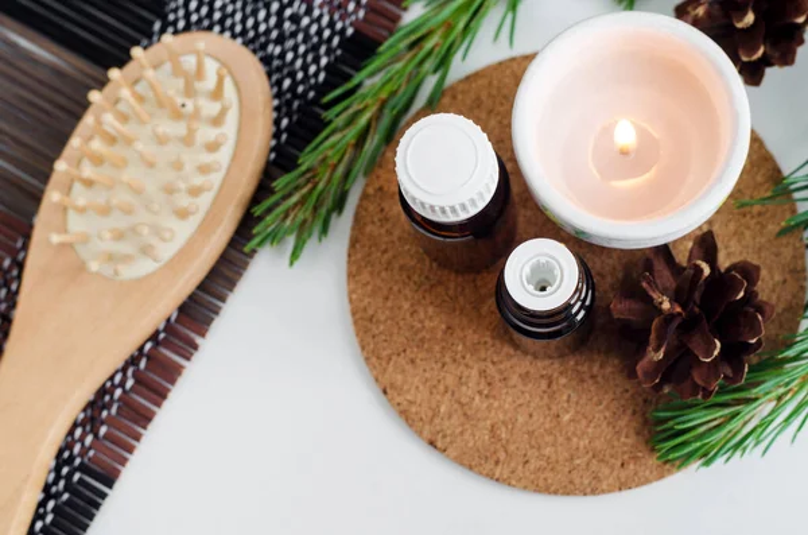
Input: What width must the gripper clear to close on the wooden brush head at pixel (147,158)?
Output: Around 4.2 cm
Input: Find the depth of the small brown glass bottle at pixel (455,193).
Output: Around 33.7 cm
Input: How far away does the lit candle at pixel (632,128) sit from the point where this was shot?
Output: Around 35.9 cm
